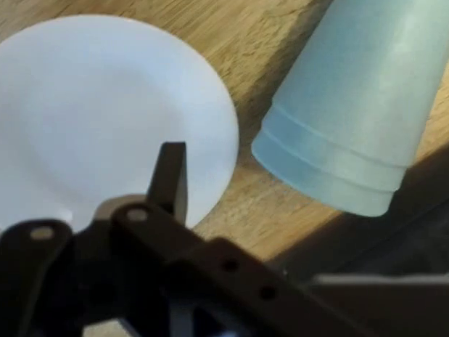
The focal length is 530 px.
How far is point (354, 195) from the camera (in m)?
0.280
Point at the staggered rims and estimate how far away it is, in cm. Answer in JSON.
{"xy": [328, 165], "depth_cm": 27.5}
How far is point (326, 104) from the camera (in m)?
0.276
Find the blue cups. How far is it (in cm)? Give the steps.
Location: (373, 57)
Endpoints: (316, 27), (439, 83)
Apparent span = sqrt((439 - 316)^2 + (83 - 27)^2) = 135 px
Physical span ≈ 7.1 cm
Depth = focal length * physical span / apparent span = 530 * 7.1 / 135 = 27.9 cm
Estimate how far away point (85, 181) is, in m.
0.347
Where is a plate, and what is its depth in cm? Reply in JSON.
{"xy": [95, 113], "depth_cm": 32.9}
